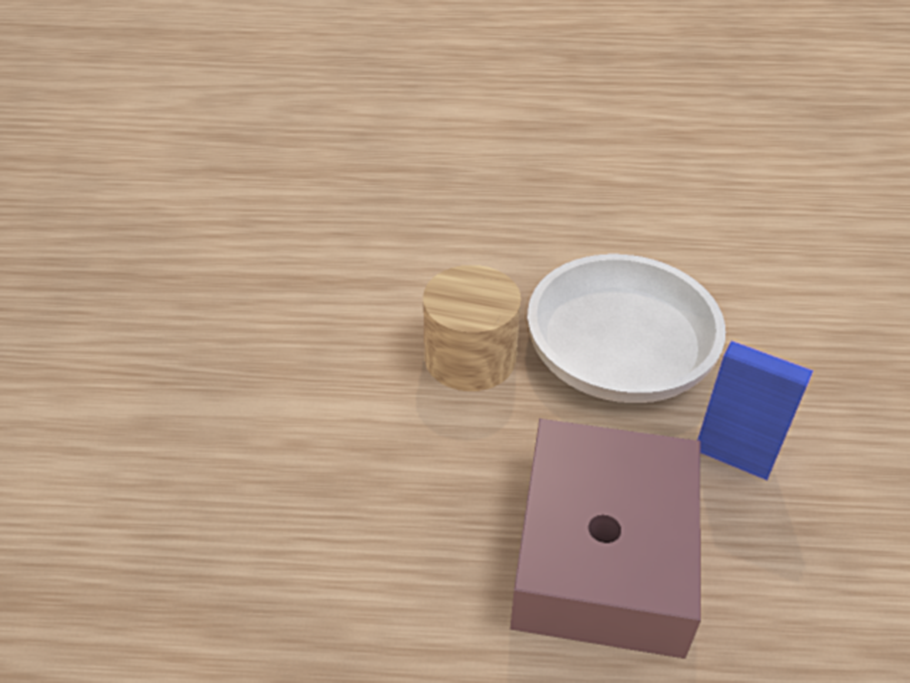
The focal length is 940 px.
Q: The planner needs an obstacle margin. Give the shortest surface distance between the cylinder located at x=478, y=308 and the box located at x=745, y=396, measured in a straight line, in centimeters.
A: 7.8
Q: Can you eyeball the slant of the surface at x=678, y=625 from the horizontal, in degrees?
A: 90
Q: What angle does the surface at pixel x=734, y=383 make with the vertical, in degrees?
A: 0
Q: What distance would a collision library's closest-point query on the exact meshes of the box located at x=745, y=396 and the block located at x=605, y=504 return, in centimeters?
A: 1.5
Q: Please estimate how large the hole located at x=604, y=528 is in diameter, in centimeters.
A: 1.1
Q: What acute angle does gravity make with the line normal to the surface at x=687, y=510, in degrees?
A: 0
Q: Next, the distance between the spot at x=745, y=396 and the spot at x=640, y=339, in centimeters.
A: 7.4
